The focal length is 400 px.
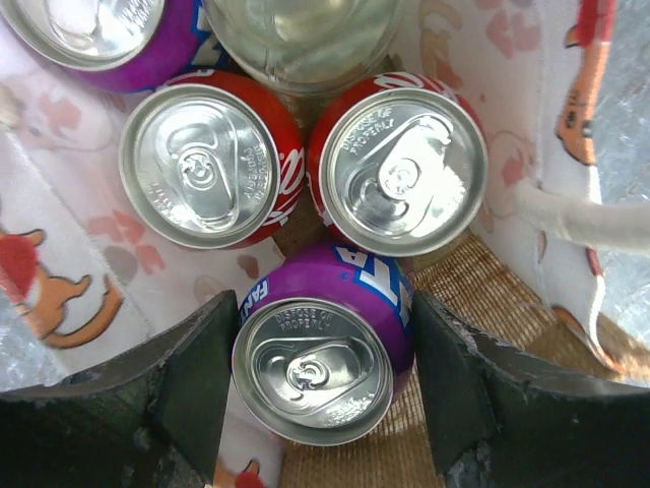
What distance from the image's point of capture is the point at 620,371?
104 mm

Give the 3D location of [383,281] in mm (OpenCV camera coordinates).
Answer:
(18, 13, 134)

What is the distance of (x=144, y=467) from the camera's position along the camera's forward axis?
71 mm

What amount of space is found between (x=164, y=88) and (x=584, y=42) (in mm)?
115

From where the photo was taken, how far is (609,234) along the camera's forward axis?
85mm

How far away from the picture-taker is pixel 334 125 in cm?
12.3

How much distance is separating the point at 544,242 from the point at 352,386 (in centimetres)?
7.5

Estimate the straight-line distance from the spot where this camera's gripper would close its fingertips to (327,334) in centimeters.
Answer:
2.9

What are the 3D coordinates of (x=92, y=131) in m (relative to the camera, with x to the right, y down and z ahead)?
(-0.086, -0.040, 0.142)

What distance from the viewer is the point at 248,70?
12.6 centimetres

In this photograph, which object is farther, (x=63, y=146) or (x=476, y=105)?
(x=476, y=105)

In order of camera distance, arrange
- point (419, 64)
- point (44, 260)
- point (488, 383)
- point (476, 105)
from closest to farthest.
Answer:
point (488, 383), point (44, 260), point (476, 105), point (419, 64)

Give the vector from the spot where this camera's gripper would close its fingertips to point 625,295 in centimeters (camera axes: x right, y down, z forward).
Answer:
(19.4, 1.5, 10.7)

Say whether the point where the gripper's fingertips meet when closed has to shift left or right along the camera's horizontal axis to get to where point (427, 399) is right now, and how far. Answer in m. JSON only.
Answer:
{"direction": "right", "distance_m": 0.032}

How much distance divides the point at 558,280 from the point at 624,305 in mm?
186

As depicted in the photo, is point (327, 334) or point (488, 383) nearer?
point (488, 383)

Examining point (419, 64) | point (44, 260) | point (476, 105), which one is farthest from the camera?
point (419, 64)

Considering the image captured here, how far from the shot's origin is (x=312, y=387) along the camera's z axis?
0.415 ft

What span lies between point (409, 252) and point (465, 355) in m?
0.052

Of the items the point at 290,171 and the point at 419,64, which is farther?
the point at 419,64

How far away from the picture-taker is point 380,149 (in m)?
0.124

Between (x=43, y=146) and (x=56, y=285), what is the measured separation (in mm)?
45

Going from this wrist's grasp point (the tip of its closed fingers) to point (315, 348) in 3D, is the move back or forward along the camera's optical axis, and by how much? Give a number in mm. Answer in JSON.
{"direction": "back", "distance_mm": 26}

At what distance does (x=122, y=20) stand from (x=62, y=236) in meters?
0.068

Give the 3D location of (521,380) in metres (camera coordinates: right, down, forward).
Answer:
(0.032, 0.023, 0.067)

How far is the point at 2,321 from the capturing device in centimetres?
28.5

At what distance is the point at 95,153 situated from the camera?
143mm
